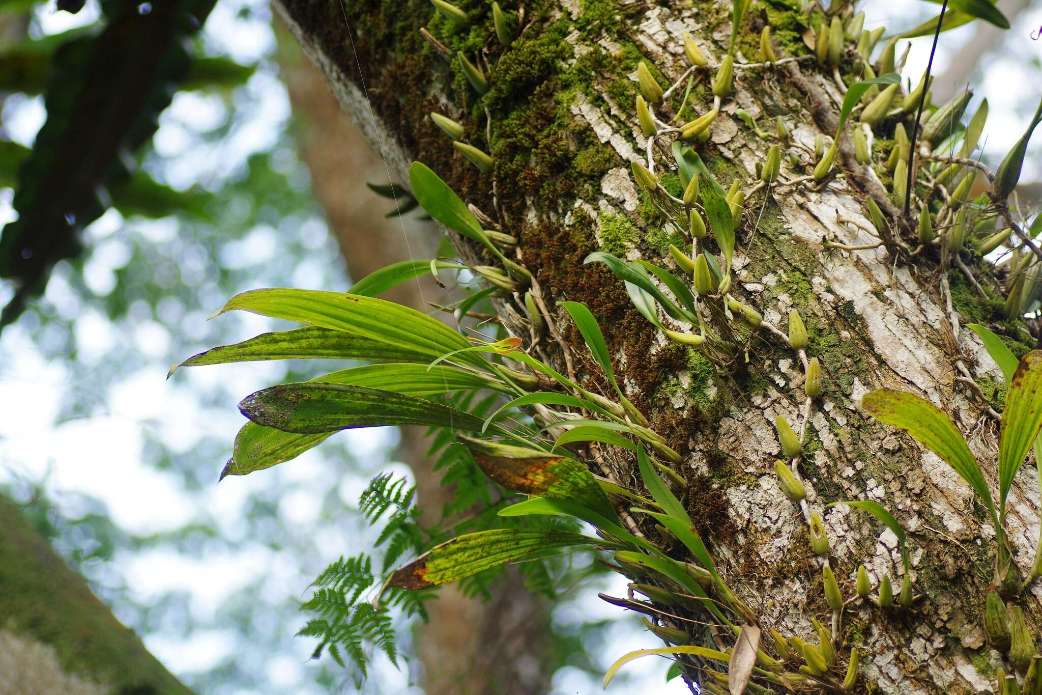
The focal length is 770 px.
the long strap-shaped leaf at 385,376 z distance from camera: 18 inches
front-most of the leaf with brown tip at 480,553, the point at 575,213: The leaf with brown tip at 480,553
range offset the point at 574,82 behind the yellowing leaf at 302,349: 3 inches
the point at 774,126 z-depth: 19 inches
the long strap-shaped leaf at 385,376 / the leaf with brown tip at 480,553 distance: 5 inches
depth of the point at 751,443: 16 inches
the point at 751,443–the yellowing leaf at 302,349 distance: 10 inches
